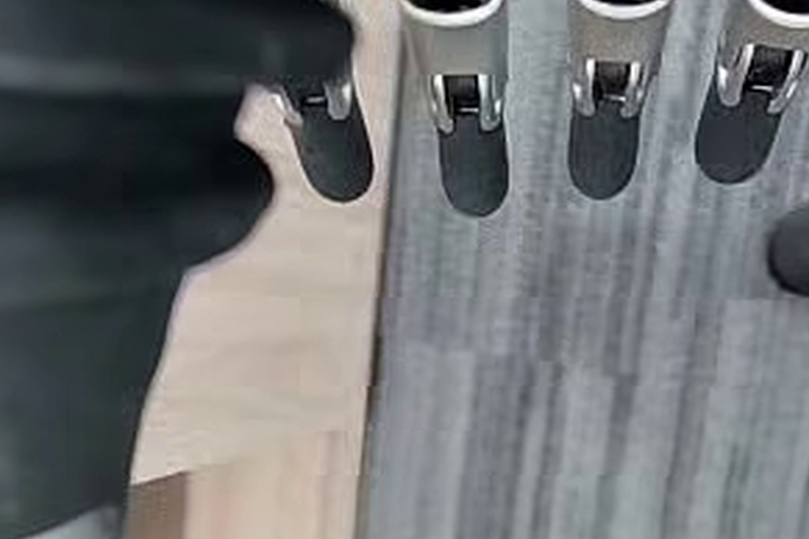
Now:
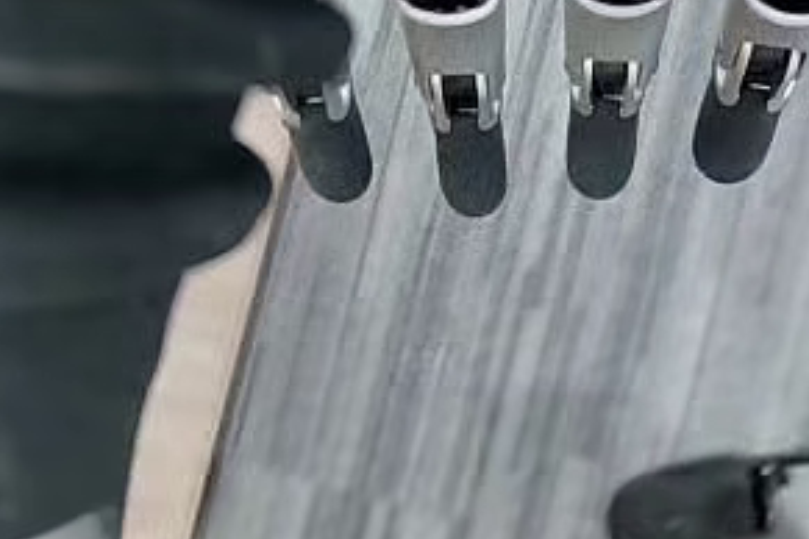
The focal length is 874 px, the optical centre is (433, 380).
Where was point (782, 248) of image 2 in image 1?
out of view
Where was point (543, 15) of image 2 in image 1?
out of view
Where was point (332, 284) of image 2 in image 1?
hidden
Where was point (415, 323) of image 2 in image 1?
[560, 183]
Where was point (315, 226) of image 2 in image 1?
hidden
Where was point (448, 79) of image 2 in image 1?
on the gripper
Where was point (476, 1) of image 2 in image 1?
on the gripper
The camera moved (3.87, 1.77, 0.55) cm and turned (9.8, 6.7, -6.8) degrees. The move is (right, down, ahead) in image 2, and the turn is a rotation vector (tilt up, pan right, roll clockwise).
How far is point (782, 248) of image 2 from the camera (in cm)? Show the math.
Same point in image 1: out of view, so can't triangulate
Estimated depth ~ 59.8 cm
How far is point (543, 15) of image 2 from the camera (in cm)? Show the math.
Same point in image 1: out of view, so can't triangulate
Estimated depth ~ 63.0 cm
